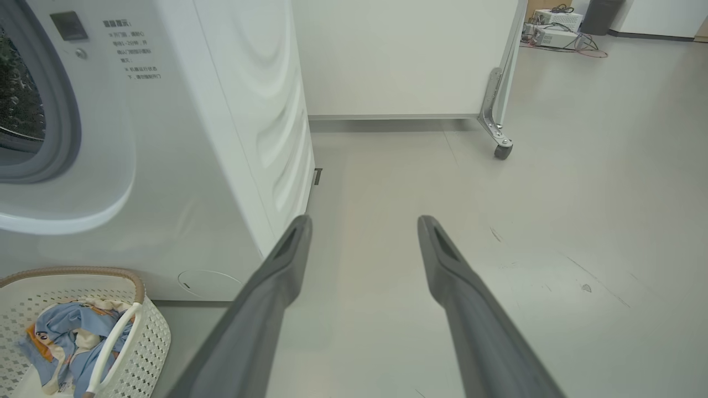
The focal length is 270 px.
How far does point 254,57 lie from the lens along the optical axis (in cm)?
35.3

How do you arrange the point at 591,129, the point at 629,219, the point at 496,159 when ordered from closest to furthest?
the point at 629,219, the point at 496,159, the point at 591,129

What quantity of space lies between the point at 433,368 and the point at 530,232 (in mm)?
402

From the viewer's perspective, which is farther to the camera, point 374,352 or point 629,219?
point 629,219

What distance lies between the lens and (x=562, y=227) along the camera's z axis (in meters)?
0.62

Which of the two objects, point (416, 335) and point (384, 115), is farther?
point (384, 115)

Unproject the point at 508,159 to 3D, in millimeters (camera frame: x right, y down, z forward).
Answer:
(498, -189, 843)

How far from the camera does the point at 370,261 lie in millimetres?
579

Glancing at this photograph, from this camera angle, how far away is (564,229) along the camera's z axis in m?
0.62

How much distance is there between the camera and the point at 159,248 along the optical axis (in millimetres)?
372

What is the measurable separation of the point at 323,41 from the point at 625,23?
356.3cm

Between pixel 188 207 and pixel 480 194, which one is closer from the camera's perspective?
pixel 188 207

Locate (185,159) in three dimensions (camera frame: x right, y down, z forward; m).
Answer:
(-0.164, -0.060, 0.269)

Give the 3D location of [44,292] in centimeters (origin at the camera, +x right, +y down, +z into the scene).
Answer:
(-50.0, 12.0, 42.3)

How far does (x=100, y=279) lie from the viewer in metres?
0.41

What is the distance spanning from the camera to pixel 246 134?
33.3cm

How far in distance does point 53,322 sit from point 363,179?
0.70 metres

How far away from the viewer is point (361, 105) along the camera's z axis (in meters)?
0.91

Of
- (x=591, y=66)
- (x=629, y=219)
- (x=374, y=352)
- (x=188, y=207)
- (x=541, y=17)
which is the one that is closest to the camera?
(x=188, y=207)

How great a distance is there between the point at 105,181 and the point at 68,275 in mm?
222

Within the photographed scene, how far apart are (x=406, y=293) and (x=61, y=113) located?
533mm

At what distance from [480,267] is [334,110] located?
678 millimetres

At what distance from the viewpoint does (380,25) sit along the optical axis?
29.38 inches
